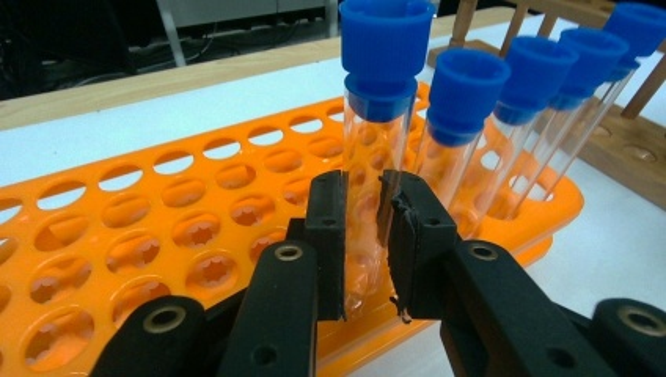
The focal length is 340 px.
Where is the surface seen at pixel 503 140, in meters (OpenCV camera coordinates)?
(0.049, -0.014, 0.098)

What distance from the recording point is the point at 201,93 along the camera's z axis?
0.976ft

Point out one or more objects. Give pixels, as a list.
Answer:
- clear blue-capped tube (377,132)

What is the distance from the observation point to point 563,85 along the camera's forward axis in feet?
0.313

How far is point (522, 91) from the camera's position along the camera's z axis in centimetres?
8.5

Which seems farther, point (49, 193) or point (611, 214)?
point (611, 214)

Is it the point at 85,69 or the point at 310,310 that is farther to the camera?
the point at 85,69

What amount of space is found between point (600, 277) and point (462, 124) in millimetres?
154

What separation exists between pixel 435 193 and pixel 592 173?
20.8 centimetres

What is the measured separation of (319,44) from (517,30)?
22.6 cm

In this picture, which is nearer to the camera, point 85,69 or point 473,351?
point 473,351

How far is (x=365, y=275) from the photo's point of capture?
91 mm

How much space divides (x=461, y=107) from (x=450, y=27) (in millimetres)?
479

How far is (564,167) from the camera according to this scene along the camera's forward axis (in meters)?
0.134

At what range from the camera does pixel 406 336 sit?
13.4 cm

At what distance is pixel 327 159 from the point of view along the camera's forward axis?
0.531 ft

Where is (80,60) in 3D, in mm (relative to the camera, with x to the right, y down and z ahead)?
(-1090, -558, 1462)

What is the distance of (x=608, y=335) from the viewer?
5.4 cm
